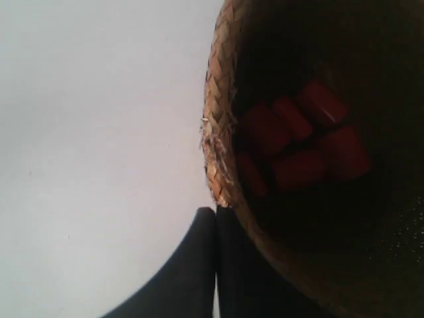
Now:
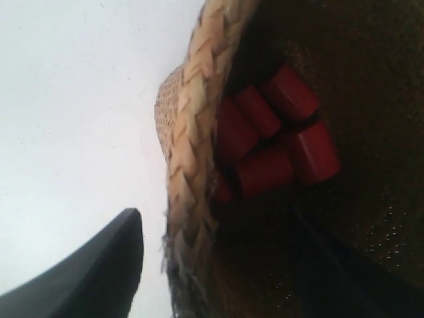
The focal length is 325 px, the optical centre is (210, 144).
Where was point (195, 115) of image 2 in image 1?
[222, 44]
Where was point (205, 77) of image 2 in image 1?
[228, 22]
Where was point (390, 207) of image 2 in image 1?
[417, 198]
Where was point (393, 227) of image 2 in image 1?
[420, 214]
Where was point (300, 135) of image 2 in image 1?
[331, 135]
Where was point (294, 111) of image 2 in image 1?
[324, 117]
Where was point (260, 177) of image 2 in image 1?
[293, 173]
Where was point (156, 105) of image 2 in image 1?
[203, 111]
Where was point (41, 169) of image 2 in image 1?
[111, 161]
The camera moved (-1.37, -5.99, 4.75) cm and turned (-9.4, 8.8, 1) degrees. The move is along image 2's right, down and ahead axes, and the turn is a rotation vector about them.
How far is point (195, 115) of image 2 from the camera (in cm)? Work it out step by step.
Match in image 1: (222, 44)
Lens distortion: small
With the camera's turn undone = (222, 44) rotated by (9.4, -8.8, -1) degrees = (169, -19)
Parallax in y = -19 − 115 = -134 px
Pixels from centre = -19 − 144 = -163 px
Depth = (focal length × move down − pixels from centre × move ahead) ÷ parallax = (325 × (-5.99) − (-163) × 4.75) ÷ (-134) = (-1946.75 − (-774.25)) ÷ (-134) = -1172.5 ÷ (-134) = 8.8 cm
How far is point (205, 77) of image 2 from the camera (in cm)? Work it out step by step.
Match in image 1: (228, 22)
Lens distortion: small
With the camera's turn undone = (228, 22) rotated by (9.4, -8.8, -1) degrees = (174, -44)
Parallax in y = -44 − 77 = -121 px
Pixels from centre = -44 − 144 = -188 px
Depth = (focal length × move down − pixels from centre × move ahead) ÷ parallax = (325 × (-5.99) − (-188) × 4.75) ÷ (-121) = (-1946.75 − (-893)) ÷ (-121) = -1053.75 ÷ (-121) = 8.7 cm
